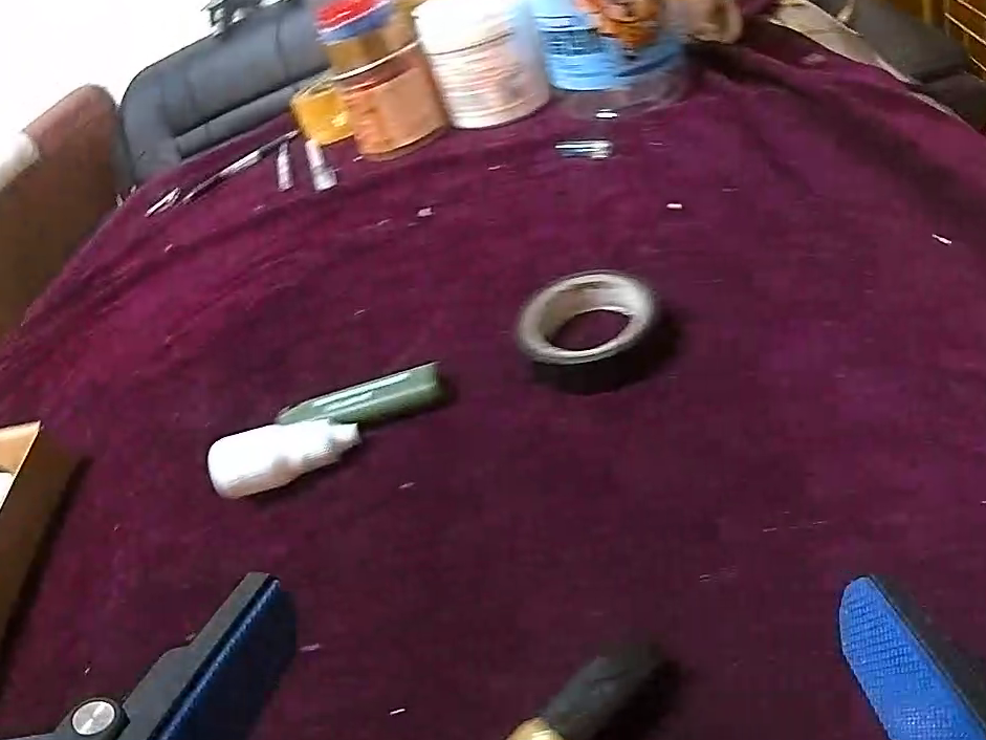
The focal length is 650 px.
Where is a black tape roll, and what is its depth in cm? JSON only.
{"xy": [631, 351], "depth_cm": 24.6}
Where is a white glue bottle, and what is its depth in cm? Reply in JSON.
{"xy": [259, 460], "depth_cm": 24.8}
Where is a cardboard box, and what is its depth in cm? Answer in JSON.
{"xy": [37, 464], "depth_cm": 28.4}
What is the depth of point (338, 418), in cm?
26.7
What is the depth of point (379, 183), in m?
0.447
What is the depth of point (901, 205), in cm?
28.7
